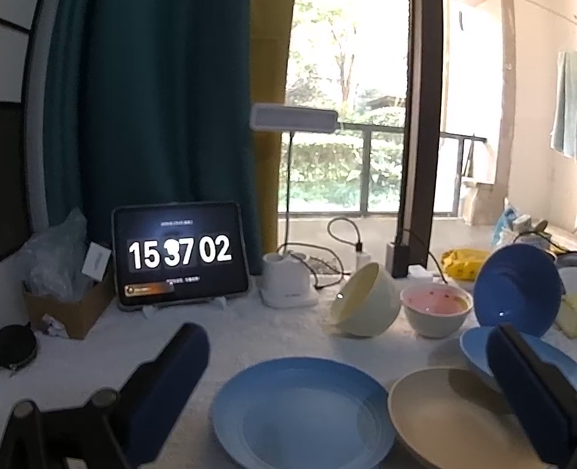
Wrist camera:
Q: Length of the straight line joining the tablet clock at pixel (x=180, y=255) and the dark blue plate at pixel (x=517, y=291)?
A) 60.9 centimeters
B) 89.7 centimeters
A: A
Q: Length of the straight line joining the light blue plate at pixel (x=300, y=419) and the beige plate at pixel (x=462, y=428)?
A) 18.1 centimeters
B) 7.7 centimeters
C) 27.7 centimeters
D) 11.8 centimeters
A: A
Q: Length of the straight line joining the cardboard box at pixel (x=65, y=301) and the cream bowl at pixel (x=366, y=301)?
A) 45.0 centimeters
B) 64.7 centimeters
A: A
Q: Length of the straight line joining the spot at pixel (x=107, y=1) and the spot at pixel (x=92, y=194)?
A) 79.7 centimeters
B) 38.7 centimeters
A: B
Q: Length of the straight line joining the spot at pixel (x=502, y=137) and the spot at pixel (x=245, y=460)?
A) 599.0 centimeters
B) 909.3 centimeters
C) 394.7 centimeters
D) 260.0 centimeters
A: D
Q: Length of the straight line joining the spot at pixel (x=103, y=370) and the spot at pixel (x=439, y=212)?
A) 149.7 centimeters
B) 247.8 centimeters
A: B
